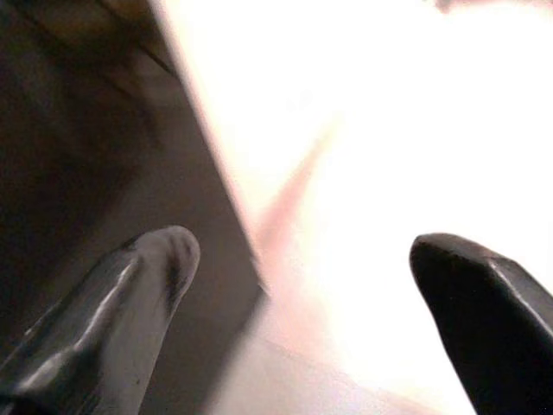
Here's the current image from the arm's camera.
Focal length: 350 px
**Question:** Compute the depth of point [238, 373] in camera coordinates. Use a full sentence.
**Answer:** The z-distance from the camera to point [238, 373] is 106.0 cm.

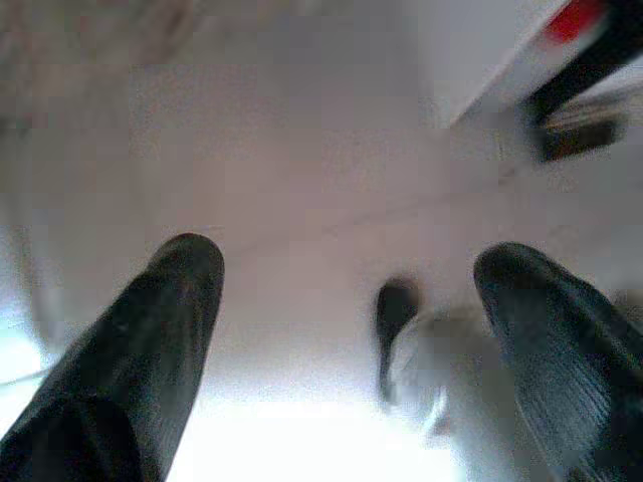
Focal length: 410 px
**Question:** Compute the depth of point [528, 373] in camera coordinates. Use a full sentence.
**Answer:** The z-distance from the camera to point [528, 373] is 8.1 cm.

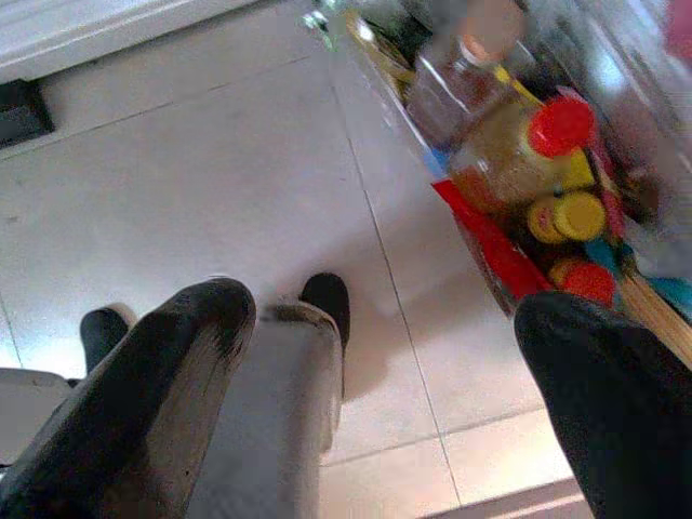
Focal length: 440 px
**Question:** Compute the depth of point [401, 450] in camera coordinates. Use a full sentence.
**Answer:** The z-distance from the camera to point [401, 450] is 64.5 cm.

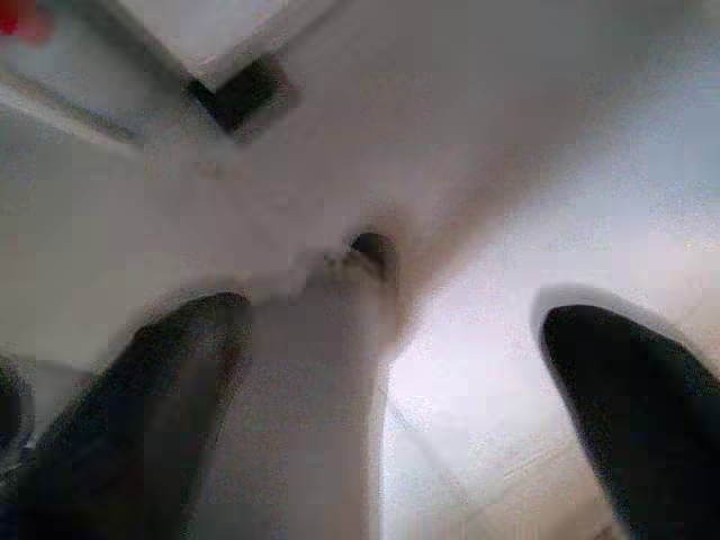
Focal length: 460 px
**Question:** Compute the depth of point [443, 340] in camera coordinates. Use a full sentence.
**Answer:** The z-distance from the camera to point [443, 340] is 60.1 cm.

